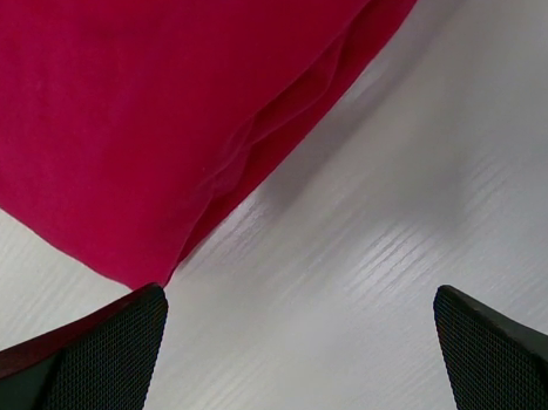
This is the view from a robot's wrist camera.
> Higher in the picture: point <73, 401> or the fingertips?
the fingertips
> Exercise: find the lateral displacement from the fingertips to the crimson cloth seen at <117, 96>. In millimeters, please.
57 to the left
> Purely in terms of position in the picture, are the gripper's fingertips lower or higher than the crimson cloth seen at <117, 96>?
lower
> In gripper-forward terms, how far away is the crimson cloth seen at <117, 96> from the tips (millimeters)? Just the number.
45
